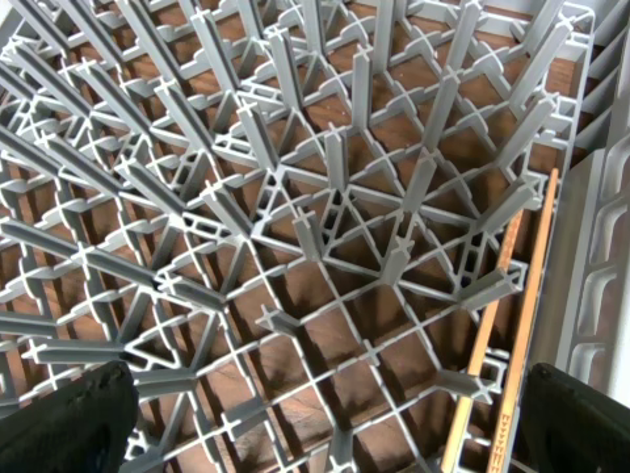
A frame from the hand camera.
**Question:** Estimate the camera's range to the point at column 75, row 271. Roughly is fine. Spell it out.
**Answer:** Thirty-two centimetres

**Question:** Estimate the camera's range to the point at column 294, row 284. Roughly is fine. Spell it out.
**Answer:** Thirty-one centimetres

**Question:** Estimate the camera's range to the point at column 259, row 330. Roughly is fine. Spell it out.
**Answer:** Thirty centimetres

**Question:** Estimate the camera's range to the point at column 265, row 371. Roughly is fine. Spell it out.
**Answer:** Thirty centimetres

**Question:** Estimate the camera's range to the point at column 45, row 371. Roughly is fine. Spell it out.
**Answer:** Thirty-one centimetres

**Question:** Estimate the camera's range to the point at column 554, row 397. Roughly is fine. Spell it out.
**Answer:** Eight centimetres

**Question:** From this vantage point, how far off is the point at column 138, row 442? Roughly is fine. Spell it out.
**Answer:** Twenty-eight centimetres

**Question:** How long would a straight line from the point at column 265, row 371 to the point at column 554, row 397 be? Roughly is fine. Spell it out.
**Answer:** Twenty-four centimetres

